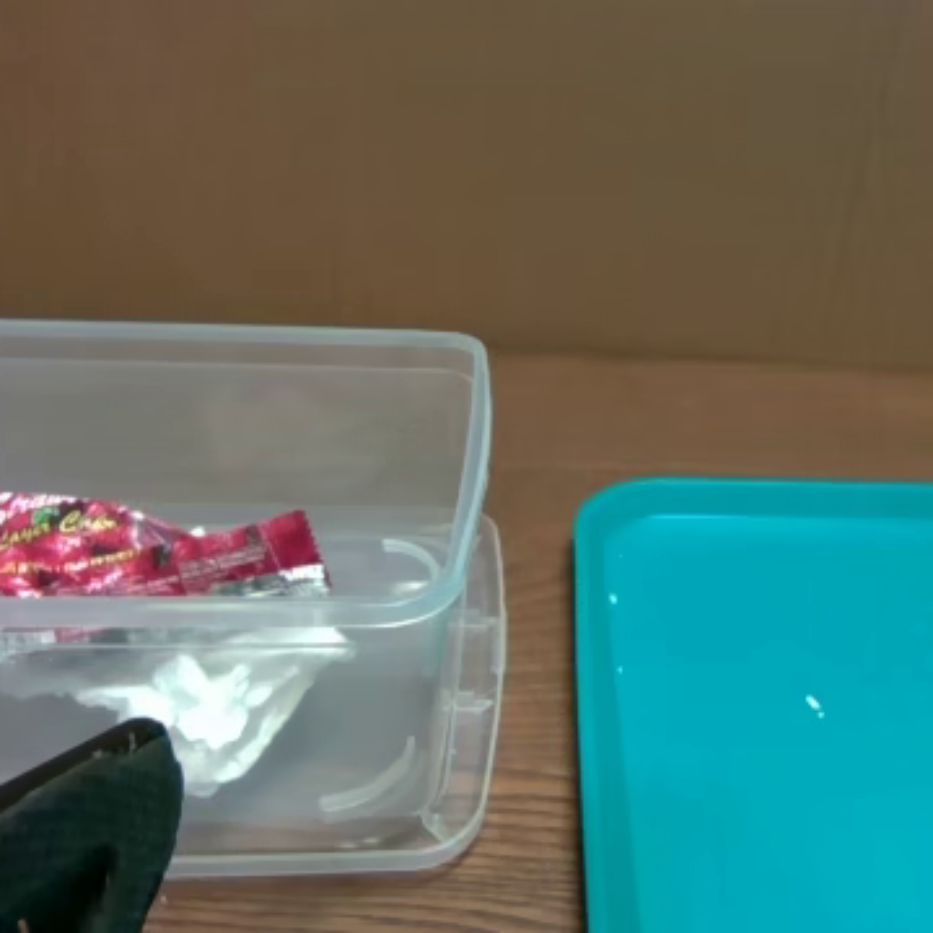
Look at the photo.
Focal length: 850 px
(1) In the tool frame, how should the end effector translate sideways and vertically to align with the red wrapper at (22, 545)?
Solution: left: 18.5 cm, then down: 7.0 cm
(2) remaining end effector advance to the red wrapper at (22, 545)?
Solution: ~16.3 cm
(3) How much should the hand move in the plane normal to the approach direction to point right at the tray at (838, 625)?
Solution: right: 10.8 cm, then down: 14.9 cm
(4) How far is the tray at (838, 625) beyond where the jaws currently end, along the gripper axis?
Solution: ~22.7 cm
